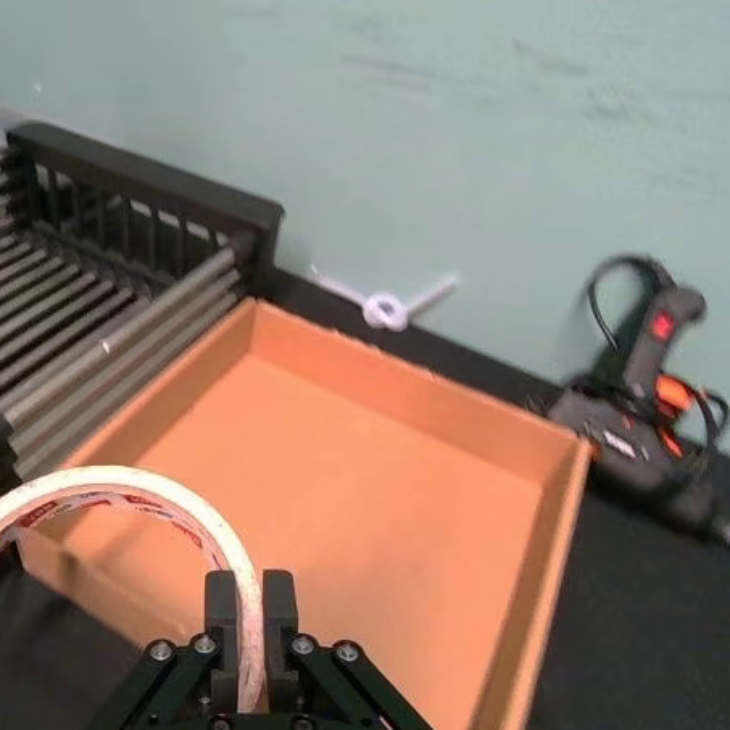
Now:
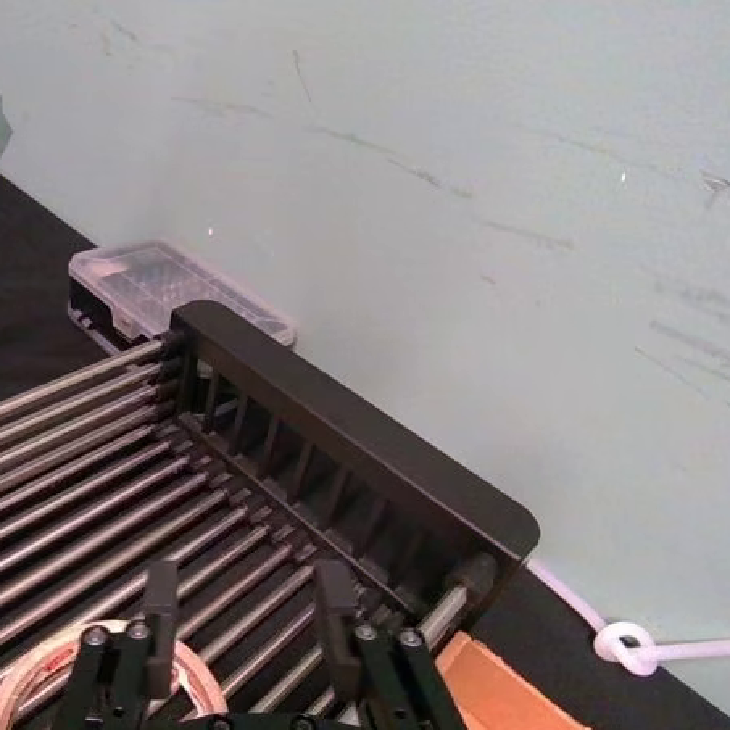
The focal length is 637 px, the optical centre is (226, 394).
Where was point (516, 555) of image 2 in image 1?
[269, 225]
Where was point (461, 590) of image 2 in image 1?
[229, 250]
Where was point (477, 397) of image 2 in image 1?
[255, 158]
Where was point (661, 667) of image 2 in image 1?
[411, 323]
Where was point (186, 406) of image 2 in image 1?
[37, 215]
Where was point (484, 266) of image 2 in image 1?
[233, 48]
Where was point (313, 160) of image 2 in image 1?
out of view
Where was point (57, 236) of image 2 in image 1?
out of view
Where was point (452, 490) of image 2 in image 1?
[222, 198]
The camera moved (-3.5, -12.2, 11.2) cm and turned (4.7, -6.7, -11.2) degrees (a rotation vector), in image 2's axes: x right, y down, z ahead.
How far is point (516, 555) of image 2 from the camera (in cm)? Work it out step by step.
Same point in image 1: (269, 225)
Lens distortion: small
With the camera's turn undone = (269, 225) rotated by (-4.7, 6.7, 11.2) degrees = (370, 296)
Disparity in y = 296 − 555 = -259 px
Pixels from centre = 296 − 394 = -98 px
Depth = (focal length × move down − pixels from centre × move ahead) ÷ disparity = (637 × (-12.2) − (-98) × 11.2) ÷ (-259) = (-7771.4 − (-1097.6)) ÷ (-259) = -6673.8 ÷ (-259) = 25.8 cm
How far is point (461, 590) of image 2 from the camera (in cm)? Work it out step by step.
Same point in image 1: (229, 250)
Lens distortion: small
With the camera's turn undone = (229, 250) rotated by (-4.7, 6.7, 11.2) degrees = (326, 313)
Disparity in y = 313 − 590 = -277 px
Pixels from centre = 313 − 394 = -81 px
Depth = (focal length × move down − pixels from centre × move ahead) ÷ disparity = (637 × (-12.2) − (-81) × 11.2) ÷ (-277) = (-7771.4 − (-907.2)) ÷ (-277) = -6864.2 ÷ (-277) = 24.8 cm
